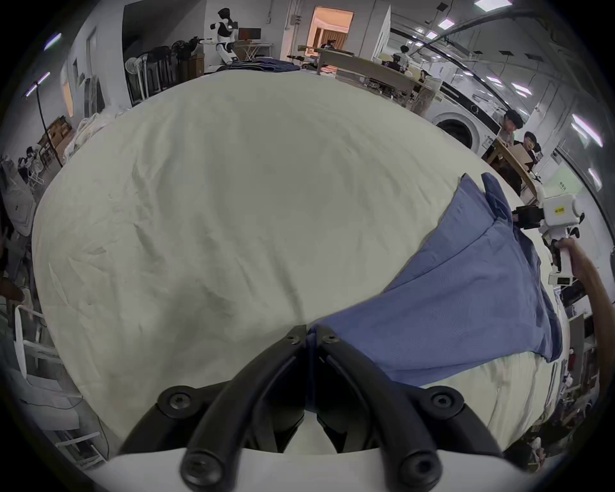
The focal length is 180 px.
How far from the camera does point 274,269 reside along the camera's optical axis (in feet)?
0.422

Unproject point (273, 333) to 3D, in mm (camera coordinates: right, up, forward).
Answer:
(-23, -56, 109)

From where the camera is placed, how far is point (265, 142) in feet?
0.637

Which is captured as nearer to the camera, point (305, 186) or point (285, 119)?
point (305, 186)

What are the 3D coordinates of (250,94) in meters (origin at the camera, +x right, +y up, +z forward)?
(-0.124, 0.326, 0.288)

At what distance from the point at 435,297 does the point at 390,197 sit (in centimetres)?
12.2

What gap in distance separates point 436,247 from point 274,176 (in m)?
0.197

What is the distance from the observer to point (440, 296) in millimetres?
160

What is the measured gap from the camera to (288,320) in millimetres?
114

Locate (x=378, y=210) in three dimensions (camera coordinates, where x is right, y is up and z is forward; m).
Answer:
(0.073, 0.037, 0.176)

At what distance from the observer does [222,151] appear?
17.5cm

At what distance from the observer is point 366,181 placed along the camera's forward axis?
192 millimetres

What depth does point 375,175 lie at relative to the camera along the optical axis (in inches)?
7.96

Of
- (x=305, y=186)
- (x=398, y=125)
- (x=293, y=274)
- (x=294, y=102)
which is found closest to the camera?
(x=293, y=274)

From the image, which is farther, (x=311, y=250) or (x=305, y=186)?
(x=305, y=186)

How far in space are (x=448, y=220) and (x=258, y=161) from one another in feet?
0.828

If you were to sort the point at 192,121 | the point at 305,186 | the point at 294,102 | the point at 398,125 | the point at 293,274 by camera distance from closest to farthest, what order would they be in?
the point at 293,274, the point at 305,186, the point at 192,121, the point at 294,102, the point at 398,125

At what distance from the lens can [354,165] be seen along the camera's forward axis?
0.202m

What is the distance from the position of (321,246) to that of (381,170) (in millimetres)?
146

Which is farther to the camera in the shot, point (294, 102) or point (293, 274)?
point (294, 102)

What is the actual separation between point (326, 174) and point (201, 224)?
0.431 feet

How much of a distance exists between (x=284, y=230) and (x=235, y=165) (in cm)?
9.5

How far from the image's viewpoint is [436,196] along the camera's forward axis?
0.723 ft
